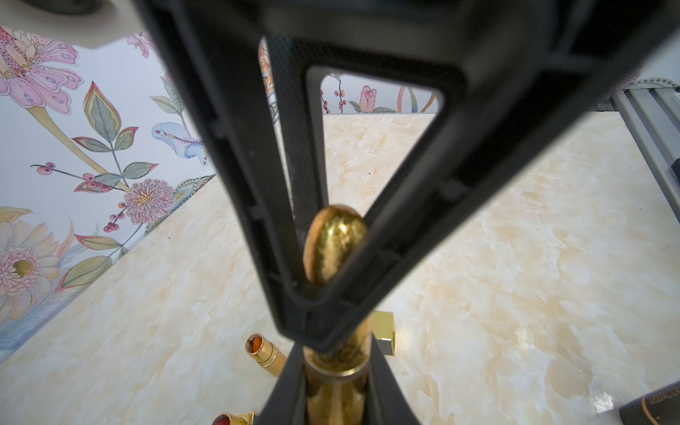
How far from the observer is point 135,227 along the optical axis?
1.515 feet

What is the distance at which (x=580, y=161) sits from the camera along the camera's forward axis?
13.41 inches

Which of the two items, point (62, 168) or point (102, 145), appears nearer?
point (62, 168)

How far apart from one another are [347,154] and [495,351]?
37.2cm

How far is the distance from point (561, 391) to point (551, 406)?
0.049ft

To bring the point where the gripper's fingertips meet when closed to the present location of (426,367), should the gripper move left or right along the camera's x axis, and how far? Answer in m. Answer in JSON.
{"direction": "right", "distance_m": 0.080}

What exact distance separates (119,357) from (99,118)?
35.1 centimetres

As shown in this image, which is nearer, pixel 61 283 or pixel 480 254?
pixel 480 254

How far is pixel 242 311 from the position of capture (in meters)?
0.294

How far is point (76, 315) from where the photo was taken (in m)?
0.350

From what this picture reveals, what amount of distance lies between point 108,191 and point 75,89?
0.502 ft

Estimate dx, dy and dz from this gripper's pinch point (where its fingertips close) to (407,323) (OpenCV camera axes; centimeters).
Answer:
(7.2, 6.0, 14.6)

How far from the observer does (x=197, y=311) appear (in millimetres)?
307

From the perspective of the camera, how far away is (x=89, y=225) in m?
0.405

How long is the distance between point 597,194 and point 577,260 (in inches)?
4.33

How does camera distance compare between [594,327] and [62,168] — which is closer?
[594,327]

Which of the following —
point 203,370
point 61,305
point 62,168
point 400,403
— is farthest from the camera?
point 61,305

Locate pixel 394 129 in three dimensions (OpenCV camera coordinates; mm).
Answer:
(124, -155, 515)

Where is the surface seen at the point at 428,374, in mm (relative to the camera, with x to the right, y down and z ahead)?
(80, 138, 208)

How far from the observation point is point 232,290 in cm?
31.8

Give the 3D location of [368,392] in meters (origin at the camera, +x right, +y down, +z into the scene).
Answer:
(0.008, 0.045, 0.062)

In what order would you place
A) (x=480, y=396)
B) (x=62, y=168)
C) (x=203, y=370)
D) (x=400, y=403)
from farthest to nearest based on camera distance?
(x=62, y=168)
(x=203, y=370)
(x=480, y=396)
(x=400, y=403)

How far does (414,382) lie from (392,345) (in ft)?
0.119

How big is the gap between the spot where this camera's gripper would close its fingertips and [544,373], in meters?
0.209

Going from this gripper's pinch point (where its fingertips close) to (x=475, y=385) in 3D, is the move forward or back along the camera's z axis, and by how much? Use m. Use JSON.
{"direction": "forward", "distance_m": 0.102}

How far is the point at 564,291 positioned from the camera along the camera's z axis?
0.754 ft

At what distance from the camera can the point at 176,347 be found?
0.920 feet
